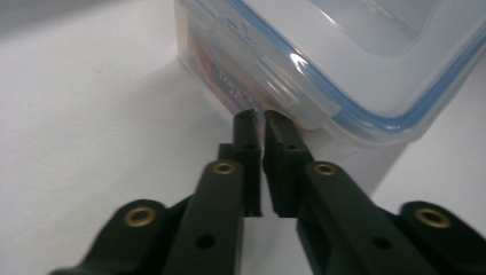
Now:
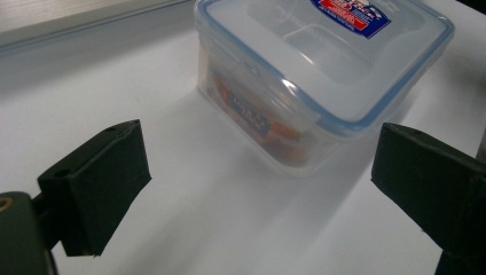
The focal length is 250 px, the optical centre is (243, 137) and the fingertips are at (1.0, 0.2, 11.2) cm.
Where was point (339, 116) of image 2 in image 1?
[369, 109]
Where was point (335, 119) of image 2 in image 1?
[362, 113]
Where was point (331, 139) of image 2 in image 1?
[351, 141]
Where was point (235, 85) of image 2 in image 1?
[218, 53]
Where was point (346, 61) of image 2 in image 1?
[383, 21]
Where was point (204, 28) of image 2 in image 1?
out of view
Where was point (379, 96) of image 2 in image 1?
[430, 80]
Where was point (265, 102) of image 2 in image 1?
[257, 81]
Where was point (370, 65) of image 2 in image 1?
[417, 32]
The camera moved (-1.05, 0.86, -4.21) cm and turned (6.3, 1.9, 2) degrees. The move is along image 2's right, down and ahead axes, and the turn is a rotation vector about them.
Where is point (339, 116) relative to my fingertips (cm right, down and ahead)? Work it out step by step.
Same point in image 1: (369, 109)
Lens distortion: small
Corrected for the turn = (369, 109) rotated by (-6.3, -1.9, -2) degrees = (357, 133)
Shift in x = 357 - 339 = 18 px
Pixels from centre = 357 - 243 = 114 px
Depth = (focal length · move right - pixels from centre · move ahead) / shift = (250 · (-1.05) - 114 · (-4.21)) / 18 = (-262.5 - (-479.94)) / 18 = 217.44 / 18 = 12.1 cm
Right of the camera = (x - centre x) · depth / focal length = (339 - 243) · 12.1 / 250 = 4.6 cm
Down from the camera = (y - centre y) · depth / focal length = (116 - 137) · 12.1 / 250 = -1.0 cm
Offset = (right, down, depth) - fingertips = (4.6, -1.0, 12.1) - (1.0, 0.2, 11.2) = (3.6, -1.2, 0.9) cm
Between the fingers? maybe
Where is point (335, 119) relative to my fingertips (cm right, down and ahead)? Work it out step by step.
Same point in image 1: (362, 113)
Lens distortion: small
Corrected for the turn = (362, 113) rotated by (-6.3, -1.9, -2) degrees = (351, 137)
Shift in y = 137 - 119 = 18 px
Pixels from centre = 137 - 137 = 0 px
Depth = (focal length · move down - pixels from centre · move ahead) / shift = (250 · 0.86 - 0 · (-4.21)) / 18 = (215 - 0) / 18 = 215 / 18 = 11.9 cm
Right of the camera = (x - centre x) · depth / focal length = (335 - 243) · 11.9 / 250 = 4.4 cm
Down from the camera = (y - centre y) · depth / focal length = (119 - 137) · 11.9 / 250 = -0.9 cm
Offset = (right, down, depth) - fingertips = (4.4, -0.9, 11.9) - (1.0, 0.2, 11.2) = (3.4, -1.1, 0.7) cm
Between the fingers? maybe
